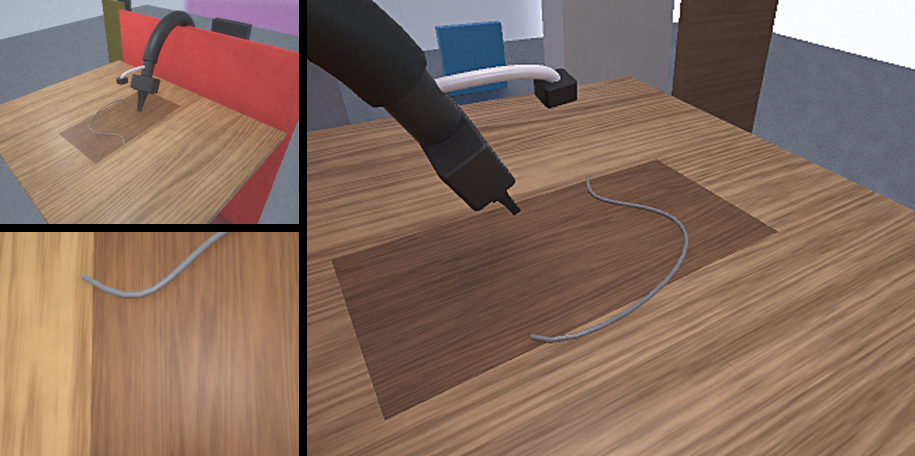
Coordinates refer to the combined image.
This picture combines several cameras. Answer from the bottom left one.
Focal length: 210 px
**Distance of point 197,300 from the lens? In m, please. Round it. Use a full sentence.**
Looking through the camera, point 197,300 is about 0.19 m away.

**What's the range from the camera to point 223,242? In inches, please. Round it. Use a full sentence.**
Seen from the camera, point 223,242 lies at a depth of 8 in.

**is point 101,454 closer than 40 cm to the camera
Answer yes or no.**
yes

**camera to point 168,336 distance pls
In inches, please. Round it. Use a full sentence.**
Point 168,336 lies at roughly 8 in from the camera.

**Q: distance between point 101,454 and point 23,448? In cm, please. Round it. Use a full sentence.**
A string stretched from point 101,454 to point 23,448 would measure 8 cm.

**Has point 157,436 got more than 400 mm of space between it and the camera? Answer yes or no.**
no

